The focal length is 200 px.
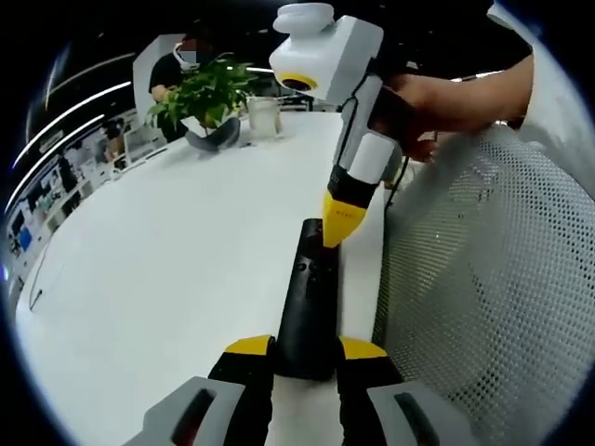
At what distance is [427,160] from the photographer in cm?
15.0

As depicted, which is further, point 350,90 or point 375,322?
point 375,322

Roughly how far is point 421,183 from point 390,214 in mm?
56

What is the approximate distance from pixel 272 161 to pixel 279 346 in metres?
0.366

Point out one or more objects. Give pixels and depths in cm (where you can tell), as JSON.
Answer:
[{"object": "seated person", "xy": [176, 70]}, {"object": "smooth white tabletop", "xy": [176, 268], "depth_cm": 17.3}]

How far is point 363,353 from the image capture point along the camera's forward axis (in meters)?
0.083

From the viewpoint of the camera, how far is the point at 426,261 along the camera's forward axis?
14.0 centimetres

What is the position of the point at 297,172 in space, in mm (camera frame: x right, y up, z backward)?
(-18, 119, -338)

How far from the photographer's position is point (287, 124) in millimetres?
772

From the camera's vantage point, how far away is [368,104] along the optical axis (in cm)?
9.4

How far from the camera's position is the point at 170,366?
0.099m

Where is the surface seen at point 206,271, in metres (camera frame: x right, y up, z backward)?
(-0.098, -0.032, -0.172)

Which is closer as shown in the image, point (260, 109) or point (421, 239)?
point (421, 239)

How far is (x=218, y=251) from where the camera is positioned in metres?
0.193

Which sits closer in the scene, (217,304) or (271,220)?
(217,304)

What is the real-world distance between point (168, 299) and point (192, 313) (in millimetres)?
35

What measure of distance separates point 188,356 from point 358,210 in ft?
0.556

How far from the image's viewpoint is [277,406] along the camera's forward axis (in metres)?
0.089
